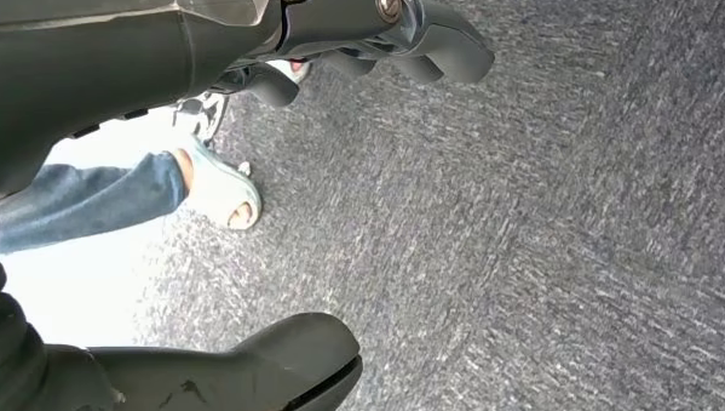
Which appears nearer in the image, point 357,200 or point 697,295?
point 697,295

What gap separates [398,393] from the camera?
700 mm

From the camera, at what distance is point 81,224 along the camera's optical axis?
845 mm

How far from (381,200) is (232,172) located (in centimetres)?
37.7

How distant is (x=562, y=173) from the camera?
2.062ft

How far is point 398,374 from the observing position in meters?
0.71

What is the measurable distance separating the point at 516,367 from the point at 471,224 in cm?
18.8

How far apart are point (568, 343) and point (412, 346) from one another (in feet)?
0.69

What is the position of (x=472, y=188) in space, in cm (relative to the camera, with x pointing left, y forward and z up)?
(-14.9, 71.1, 2.3)

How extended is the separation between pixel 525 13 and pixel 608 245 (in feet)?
1.16

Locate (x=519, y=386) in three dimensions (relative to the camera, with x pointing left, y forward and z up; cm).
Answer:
(-17.7, 59.3, -20.3)

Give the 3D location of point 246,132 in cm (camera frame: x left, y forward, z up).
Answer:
(26.1, 116.5, 16.3)

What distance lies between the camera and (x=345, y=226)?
86.3cm

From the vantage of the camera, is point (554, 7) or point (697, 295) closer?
point (697, 295)

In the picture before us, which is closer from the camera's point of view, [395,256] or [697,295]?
[697,295]

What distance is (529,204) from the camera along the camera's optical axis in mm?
647

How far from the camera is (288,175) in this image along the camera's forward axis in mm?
1009

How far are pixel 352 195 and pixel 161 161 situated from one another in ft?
1.18

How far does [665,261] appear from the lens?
52.8 centimetres

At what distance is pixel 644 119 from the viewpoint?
1.901ft

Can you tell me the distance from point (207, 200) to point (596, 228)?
0.73 m
